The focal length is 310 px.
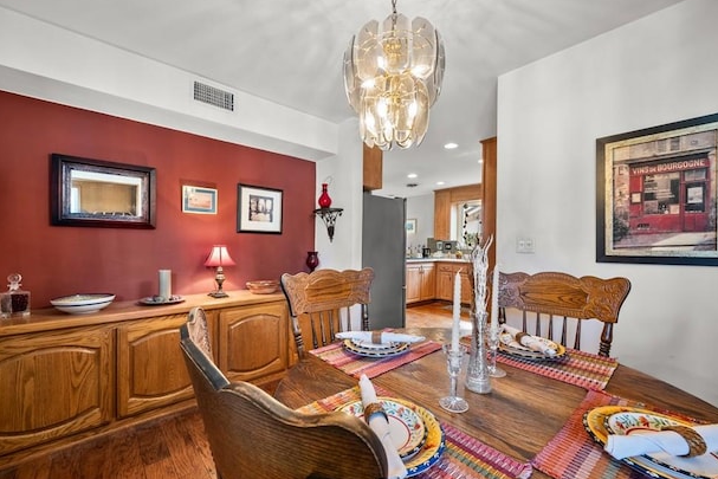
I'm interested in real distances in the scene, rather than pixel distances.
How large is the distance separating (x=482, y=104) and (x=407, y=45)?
71.7 inches

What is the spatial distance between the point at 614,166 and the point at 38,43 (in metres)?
3.37

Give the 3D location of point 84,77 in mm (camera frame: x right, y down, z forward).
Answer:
(-1662, -981, 1859)

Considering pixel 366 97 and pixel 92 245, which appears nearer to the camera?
pixel 366 97

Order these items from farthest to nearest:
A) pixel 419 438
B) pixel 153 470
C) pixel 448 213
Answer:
pixel 448 213 → pixel 153 470 → pixel 419 438

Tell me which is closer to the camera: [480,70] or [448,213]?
[480,70]

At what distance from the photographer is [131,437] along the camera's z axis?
1873 mm

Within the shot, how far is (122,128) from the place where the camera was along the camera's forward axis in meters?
2.26

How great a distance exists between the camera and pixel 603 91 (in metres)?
1.90

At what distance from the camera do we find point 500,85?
238 cm

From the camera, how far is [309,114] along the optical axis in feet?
9.81

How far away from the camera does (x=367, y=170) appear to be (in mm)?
3375

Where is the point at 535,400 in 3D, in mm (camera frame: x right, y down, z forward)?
(487, 445, 852)

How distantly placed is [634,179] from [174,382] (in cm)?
311

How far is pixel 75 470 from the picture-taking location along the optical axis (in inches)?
62.7

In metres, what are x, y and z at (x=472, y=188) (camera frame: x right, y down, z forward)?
(2.42, -1.09, 6.63)

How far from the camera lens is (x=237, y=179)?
287 centimetres

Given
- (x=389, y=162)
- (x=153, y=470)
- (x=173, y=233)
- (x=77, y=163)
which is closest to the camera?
(x=153, y=470)

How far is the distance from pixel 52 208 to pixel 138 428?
5.05 feet

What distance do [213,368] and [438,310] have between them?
17.8ft

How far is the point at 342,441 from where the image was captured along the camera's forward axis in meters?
0.29

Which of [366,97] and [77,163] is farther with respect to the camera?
[77,163]

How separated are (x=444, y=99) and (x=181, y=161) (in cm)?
231
